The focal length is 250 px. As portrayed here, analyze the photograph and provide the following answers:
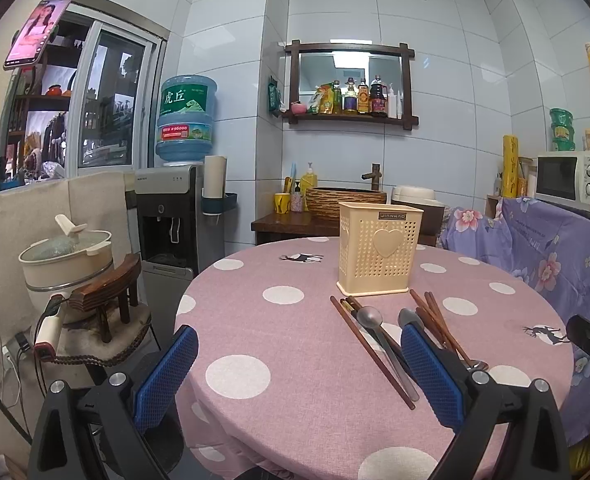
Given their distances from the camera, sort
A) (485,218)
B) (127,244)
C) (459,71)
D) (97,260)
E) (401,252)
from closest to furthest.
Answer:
(401,252)
(97,260)
(485,218)
(127,244)
(459,71)

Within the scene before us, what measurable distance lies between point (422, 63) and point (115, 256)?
1925 mm

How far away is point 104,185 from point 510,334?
127.9 centimetres

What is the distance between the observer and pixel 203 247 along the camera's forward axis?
3.372 feet

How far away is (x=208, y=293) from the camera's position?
1.384 ft

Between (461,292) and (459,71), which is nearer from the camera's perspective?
(461,292)

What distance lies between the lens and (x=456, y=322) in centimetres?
32.2

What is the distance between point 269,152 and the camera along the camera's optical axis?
1.249m

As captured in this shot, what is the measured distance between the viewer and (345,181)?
4.638 feet

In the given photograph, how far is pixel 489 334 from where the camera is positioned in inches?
10.95

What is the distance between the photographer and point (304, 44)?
1217 millimetres

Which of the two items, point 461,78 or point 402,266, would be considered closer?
point 402,266

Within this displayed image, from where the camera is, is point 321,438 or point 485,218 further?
point 485,218

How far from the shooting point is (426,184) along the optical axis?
130.7 centimetres

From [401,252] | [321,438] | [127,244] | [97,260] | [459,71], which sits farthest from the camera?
[459,71]

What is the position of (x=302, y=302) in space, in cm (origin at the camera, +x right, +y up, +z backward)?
(1.3, -10.2, -40.3)

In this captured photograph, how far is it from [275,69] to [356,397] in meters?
1.465

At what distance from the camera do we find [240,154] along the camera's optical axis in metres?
1.102

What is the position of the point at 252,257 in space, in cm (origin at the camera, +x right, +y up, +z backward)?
(-10.4, -4.3, -61.8)

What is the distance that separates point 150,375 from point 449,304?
1.502 feet

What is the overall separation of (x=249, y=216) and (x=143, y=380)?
3.682 feet

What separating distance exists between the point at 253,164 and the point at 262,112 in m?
0.269

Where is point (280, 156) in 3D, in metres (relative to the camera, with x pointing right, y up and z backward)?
(-0.084, 0.497, -1.444)
